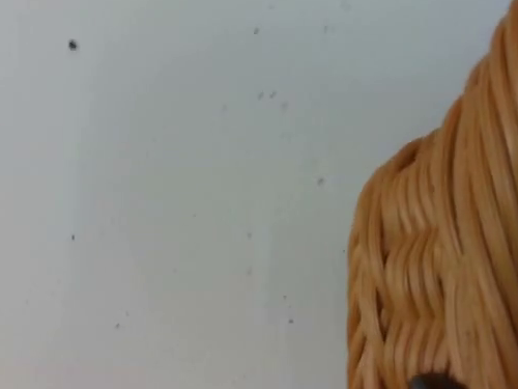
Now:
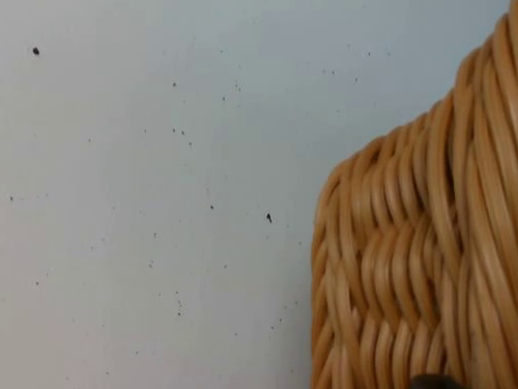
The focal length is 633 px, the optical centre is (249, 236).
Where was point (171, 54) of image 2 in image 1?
[230, 5]
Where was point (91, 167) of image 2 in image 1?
[147, 181]
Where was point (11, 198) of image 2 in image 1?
[60, 242]
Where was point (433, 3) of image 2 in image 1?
out of view
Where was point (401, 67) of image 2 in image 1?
out of view
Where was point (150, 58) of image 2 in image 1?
[204, 19]
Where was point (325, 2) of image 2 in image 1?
out of view
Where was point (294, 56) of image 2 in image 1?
out of view
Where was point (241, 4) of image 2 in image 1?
out of view
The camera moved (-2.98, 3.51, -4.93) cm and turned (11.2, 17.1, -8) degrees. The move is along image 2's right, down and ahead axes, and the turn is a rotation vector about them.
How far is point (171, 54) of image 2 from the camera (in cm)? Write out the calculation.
Match in image 1: (230, 5)
Lens distortion: small
Corrected for the turn = (230, 5) rotated by (-11.2, -17.1, 8) degrees = (64, 117)
Shift in x = 64 - 171 = -107 px
Pixels from centre = 64 - 249 = -185 px
Depth = (focal length * move right - pixels from centre * move ahead) / shift = (633 * (-2.98) - (-185) * (-4.93)) / (-107) = (-1886.34 - 912.05) / (-107) = -2798.39 / (-107) = 26.2 cm
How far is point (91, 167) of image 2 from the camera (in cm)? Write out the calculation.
Match in image 1: (147, 181)
Lens distortion: small
Corrected for the turn = (147, 181) rotated by (-11.2, -17.1, 8) degrees = (-62, 277)
Shift in x = -62 - 91 = -153 px
Pixels from centre = -62 - 249 = -311 px
Depth = (focal length * move right - pixels from centre * move ahead) / shift = (633 * (-2.98) - (-311) * (-4.93)) / (-153) = (-1886.34 - 1533.23) / (-153) = -3419.57 / (-153) = 22.4 cm
